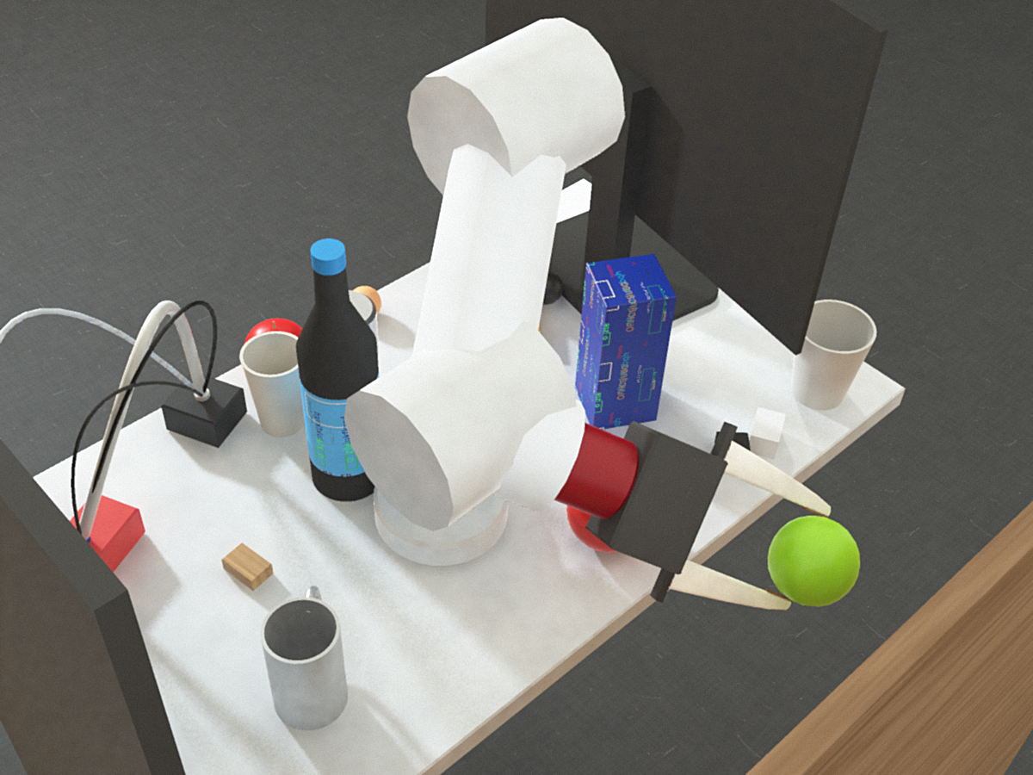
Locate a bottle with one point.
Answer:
(334,375)

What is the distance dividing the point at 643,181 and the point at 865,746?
807 millimetres

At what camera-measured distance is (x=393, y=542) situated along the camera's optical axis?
124.3 cm

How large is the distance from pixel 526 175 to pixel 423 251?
1865 mm

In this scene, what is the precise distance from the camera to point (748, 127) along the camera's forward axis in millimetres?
1245

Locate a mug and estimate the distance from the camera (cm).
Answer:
[310, 680], 106.2 cm

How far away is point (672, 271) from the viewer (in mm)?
1559

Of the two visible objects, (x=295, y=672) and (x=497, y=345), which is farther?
(x=295, y=672)

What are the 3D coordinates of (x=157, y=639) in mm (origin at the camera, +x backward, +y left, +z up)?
(-1178, 333, -234)

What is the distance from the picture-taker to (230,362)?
2.432m

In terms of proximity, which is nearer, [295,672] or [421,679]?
[295,672]

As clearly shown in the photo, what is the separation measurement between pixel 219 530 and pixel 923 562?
133.1cm

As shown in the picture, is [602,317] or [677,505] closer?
[677,505]

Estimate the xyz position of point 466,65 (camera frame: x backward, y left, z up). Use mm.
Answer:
(-839, 33, 213)

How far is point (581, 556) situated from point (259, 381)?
370 mm

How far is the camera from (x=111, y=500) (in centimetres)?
124.0

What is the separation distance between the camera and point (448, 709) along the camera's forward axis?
1.137 m

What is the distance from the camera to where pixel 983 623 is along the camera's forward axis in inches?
32.56

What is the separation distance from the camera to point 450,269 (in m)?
0.819
